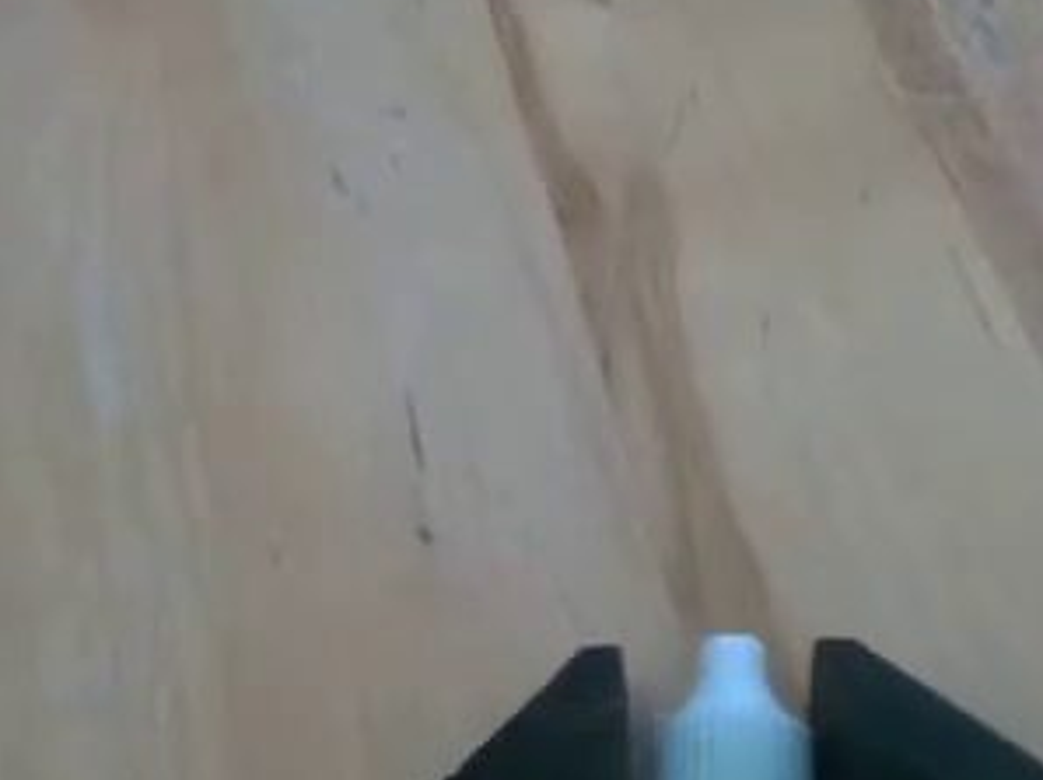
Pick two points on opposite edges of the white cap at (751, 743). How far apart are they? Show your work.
Physical size ~ 1.1 cm
Edge pixels: (664, 740), (810, 746)
Apparent size = sqrt((810 - 664)**2 + (746 - 740)**2) = 146 px
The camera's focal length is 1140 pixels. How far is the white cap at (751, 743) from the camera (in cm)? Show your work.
Depth = focal length * physical size / apparent size = 1140 * 1.1 / 146 = 8.6 cm
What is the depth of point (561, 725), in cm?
8.6
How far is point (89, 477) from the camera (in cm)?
10.4
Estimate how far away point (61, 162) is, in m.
0.12
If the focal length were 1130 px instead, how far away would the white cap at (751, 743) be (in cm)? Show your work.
Depth = focal length * physical size / apparent size = 1130 * 1.1 / 146 = 8.5 cm
